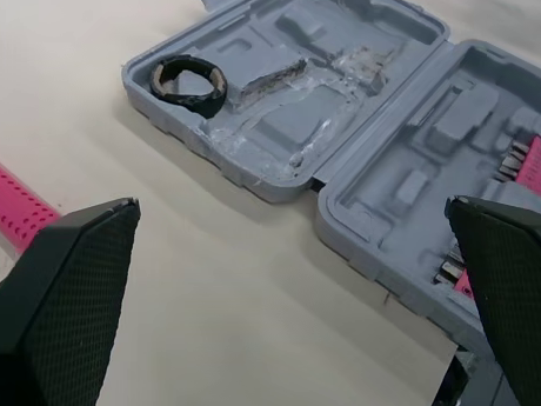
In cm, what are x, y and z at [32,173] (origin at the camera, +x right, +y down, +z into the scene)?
(-12.0, -1.5, 22.8)

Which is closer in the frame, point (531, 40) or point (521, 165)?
point (521, 165)

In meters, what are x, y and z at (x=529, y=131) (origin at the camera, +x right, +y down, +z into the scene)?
(0.147, -0.041, 0.266)

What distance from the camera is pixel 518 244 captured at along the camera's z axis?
0.078 meters

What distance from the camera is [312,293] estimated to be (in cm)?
21.2

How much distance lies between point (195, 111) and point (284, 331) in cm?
12.3

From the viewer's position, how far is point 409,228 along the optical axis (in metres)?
0.221

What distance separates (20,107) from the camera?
0.829 feet

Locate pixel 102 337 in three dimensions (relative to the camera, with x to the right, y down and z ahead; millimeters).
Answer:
(-30, 24, 83)

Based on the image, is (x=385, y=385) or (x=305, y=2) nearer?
(x=385, y=385)

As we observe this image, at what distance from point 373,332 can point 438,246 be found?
0.050 metres

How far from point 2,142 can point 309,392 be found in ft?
0.638

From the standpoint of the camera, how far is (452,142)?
25.5 centimetres

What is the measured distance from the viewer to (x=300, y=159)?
0.245 m

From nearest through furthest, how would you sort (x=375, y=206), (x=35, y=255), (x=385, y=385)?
(x=35, y=255), (x=385, y=385), (x=375, y=206)

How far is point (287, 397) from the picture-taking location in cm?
18.5

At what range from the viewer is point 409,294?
0.652ft

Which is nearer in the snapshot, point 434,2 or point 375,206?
point 375,206

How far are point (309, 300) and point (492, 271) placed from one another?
129 millimetres

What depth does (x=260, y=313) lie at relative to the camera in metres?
0.203

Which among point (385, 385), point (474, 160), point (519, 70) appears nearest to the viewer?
point (385, 385)

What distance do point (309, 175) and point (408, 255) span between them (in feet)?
0.190

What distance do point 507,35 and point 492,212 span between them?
1.131 ft
